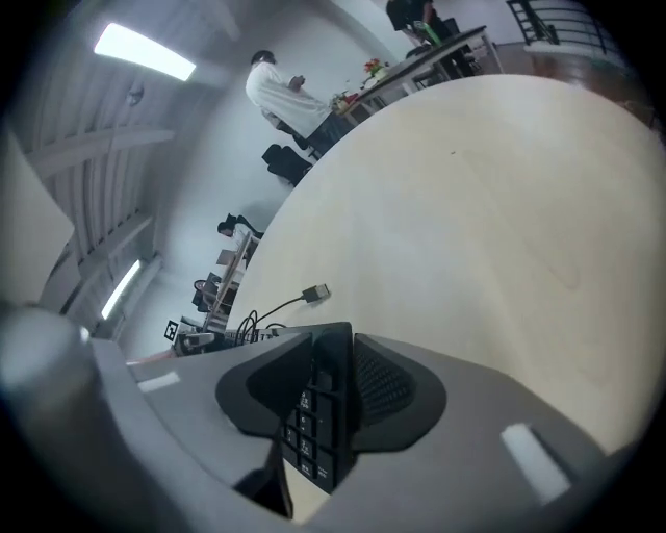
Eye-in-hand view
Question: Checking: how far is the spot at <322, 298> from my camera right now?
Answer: The spot at <322, 298> sits about 17.9 centimetres away.

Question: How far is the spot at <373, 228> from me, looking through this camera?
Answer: 16.4 centimetres or so.

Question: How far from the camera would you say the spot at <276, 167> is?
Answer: Close to 200.2 centimetres.

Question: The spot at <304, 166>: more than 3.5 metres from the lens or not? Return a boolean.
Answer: False

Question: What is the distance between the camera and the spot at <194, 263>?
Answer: Approximately 273.2 centimetres.

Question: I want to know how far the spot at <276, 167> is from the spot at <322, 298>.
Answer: Around 245.5 centimetres.

